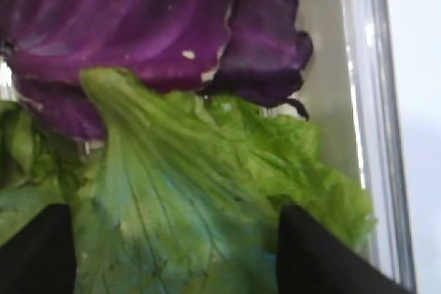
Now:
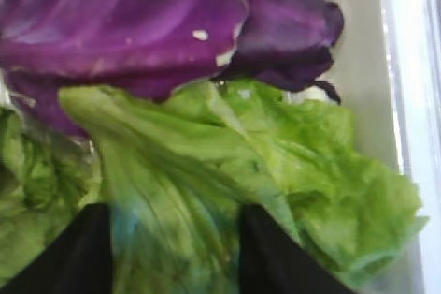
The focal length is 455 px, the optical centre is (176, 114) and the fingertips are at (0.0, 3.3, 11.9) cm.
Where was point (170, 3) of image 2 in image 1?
[164, 26]
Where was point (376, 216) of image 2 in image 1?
[335, 219]
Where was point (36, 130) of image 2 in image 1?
[42, 130]
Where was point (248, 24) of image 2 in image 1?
[230, 47]
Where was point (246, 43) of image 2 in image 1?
[227, 63]
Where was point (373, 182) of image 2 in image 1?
[332, 189]
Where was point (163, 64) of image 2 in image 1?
[156, 77]
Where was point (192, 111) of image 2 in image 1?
[185, 110]
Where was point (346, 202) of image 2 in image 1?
[310, 206]
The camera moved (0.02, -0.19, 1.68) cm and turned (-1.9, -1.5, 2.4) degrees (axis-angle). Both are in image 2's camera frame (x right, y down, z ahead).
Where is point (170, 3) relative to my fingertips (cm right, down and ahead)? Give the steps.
In image 1: (164, 26)
Lens distortion: small
Corrected for the turn = (164, 26) rotated by (1.9, 1.5, -2.4) degrees = (172, 11)
Parallax in y = 11 − 3 = 8 px, too small to triangulate
Estimated depth ≈ 10.3 cm
Right of the camera = (x − centre x) × depth / focal length = (170 − 176) × 10.3 / 455 = -0.1 cm
Down from the camera = (y − centre y) × depth / focal length = (3 − 114) × 10.3 / 455 = -2.5 cm
From the fingertips = (right, down, depth) − fingertips = (-0.1, -2.5, 10.3) − (0.0, 3.3, 11.9) = (-0.1, -5.8, -1.6) cm
Between the fingers? no
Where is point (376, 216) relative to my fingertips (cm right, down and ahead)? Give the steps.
In image 1: (335, 219)
Lens distortion: small
Corrected for the turn = (335, 219) rotated by (1.9, 1.5, -2.4) degrees = (351, 197)
Parallax in x = 351 − 376 = -25 px
Pixels from centre = 351 − 176 = 175 px
Depth = (focal length × move right − pixels from centre × move ahead) / parallax = (455 × 0.02 − 175 × 1.68) / (-25) = (9.1 − 294) / (-25) = -284.9 / (-25) = 11.4 cm
Right of the camera = (x − centre x) × depth / focal length = (376 − 176) × 11.4 / 455 = 5.0 cm
Down from the camera = (y − centre y) × depth / focal length = (216 − 114) × 11.4 / 455 = 2.6 cm
From the fingertips = (right, down, depth) − fingertips = (5.0, 2.6, 11.4) − (0.0, 3.3, 11.9) = (5.0, -0.7, -0.5) cm
Between the fingers? maybe
